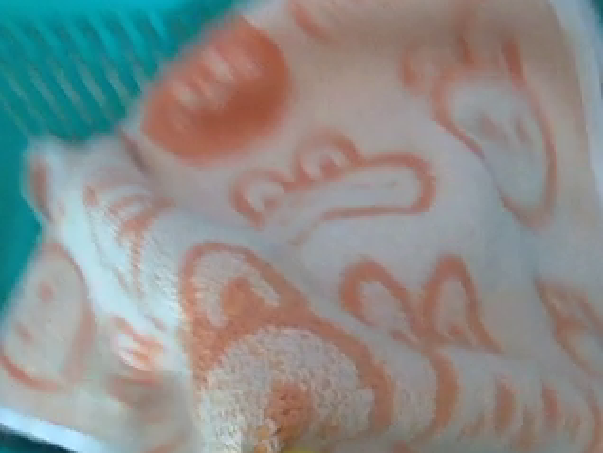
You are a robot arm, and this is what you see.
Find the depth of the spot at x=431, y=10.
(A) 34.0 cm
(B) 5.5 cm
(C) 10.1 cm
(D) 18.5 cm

(D)

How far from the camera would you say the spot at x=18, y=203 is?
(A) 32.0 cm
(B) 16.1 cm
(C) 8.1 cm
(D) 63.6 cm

(A)

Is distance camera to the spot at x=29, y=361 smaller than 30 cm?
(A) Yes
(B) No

(A)

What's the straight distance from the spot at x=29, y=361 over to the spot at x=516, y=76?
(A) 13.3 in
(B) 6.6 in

(B)

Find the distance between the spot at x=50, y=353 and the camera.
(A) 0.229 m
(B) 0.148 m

(A)

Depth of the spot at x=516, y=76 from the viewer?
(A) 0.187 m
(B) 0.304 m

(A)

